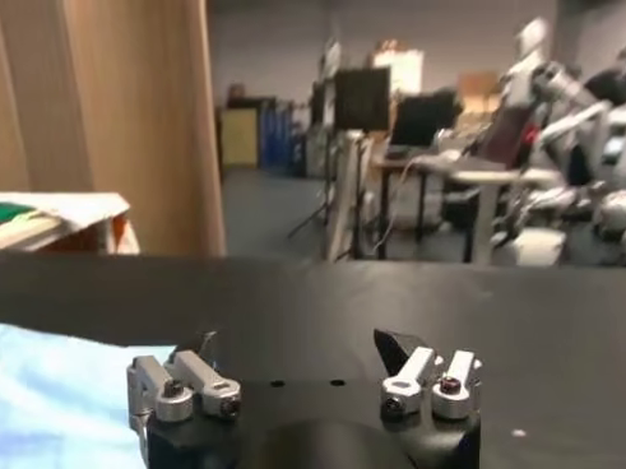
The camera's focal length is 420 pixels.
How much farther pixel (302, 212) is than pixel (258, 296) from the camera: 3.80 m.
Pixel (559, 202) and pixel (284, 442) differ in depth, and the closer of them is pixel (284, 442).
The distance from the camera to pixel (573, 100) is 2.42 m.
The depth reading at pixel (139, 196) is 1.97 m.
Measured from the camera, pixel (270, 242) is 3.42 m away.
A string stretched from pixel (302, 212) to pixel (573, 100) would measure 2.53 m.
